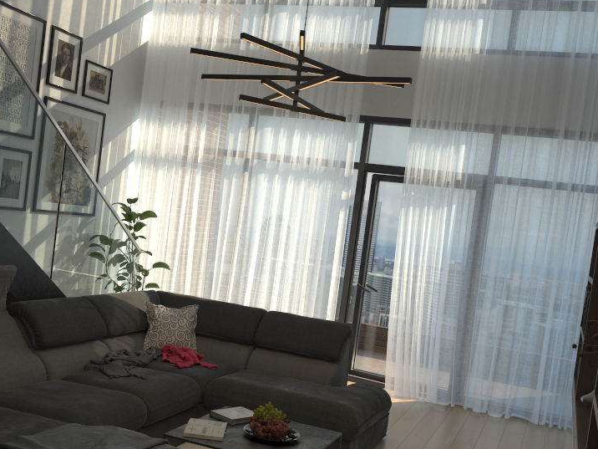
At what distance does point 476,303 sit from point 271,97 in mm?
3124

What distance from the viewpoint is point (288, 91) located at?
11.8 ft

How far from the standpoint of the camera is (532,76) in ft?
20.6

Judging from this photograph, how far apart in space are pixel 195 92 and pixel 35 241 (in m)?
3.20

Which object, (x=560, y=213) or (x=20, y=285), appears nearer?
(x=20, y=285)

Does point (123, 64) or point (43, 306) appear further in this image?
point (123, 64)

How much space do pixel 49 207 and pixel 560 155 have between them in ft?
13.4

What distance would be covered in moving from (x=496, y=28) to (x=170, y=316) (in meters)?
3.62

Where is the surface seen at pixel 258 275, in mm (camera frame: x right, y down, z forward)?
(-389, 490, 7093)

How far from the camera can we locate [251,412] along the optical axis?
403cm

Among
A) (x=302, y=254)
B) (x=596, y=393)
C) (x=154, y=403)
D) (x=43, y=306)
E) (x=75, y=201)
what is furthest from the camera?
(x=302, y=254)

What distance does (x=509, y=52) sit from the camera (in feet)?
20.8

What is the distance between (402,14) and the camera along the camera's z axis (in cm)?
699

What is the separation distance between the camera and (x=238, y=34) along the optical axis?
7.32m

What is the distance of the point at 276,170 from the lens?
7.18 meters

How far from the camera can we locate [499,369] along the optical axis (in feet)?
20.5

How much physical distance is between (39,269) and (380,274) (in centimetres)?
345

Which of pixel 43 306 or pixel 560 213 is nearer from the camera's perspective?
pixel 43 306

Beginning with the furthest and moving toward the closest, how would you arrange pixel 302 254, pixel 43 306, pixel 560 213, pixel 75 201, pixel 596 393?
pixel 302 254 > pixel 560 213 > pixel 75 201 > pixel 43 306 > pixel 596 393

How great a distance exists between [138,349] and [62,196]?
1.15 m

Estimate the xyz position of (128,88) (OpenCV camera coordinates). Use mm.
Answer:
(-1709, -1359, 7453)

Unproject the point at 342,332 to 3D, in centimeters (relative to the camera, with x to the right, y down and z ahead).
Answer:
(30, 75, 515)

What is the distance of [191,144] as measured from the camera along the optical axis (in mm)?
7308
